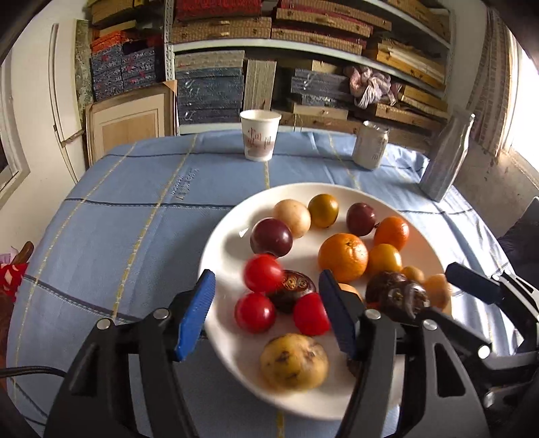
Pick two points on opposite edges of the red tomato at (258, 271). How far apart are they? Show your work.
Actual size ≈ 3.0 cm
Edge pixels: (245, 265), (281, 282)
Size in pixels = √((281 - 245)² + (282 - 265)²) = 40 px
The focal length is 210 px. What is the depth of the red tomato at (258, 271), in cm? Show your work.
Distance from the camera = focal length · actual size / size in pixels = 210 · 3.0 / 40 = 15.8 cm
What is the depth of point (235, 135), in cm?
43.8
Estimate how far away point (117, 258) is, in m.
0.19
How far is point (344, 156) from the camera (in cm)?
41.2
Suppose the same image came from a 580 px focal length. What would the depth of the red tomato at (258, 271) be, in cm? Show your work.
Distance from the camera = focal length · actual size / size in pixels = 580 · 3.0 / 40 = 43.5 cm
